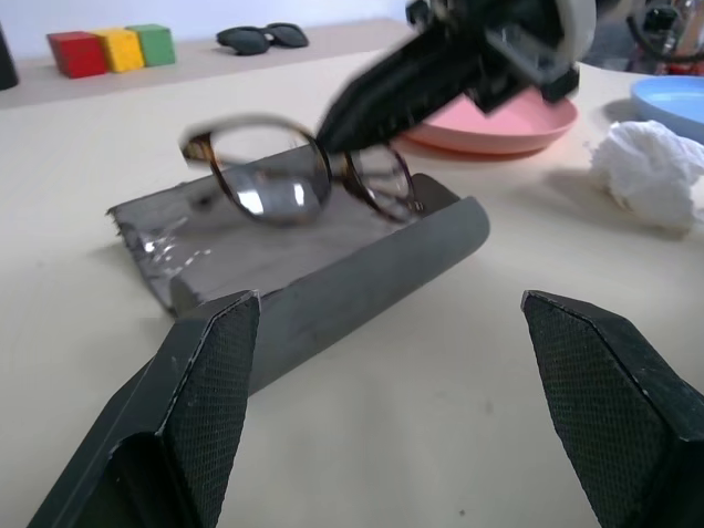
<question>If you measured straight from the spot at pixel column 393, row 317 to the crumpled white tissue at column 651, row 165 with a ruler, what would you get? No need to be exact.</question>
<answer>8 inches.</answer>
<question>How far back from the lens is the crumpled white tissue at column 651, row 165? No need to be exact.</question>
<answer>11 inches.</answer>
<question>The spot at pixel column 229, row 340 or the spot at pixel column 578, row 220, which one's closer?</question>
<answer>The spot at pixel column 229, row 340.</answer>
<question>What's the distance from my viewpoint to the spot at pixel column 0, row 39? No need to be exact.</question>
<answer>17 inches.</answer>
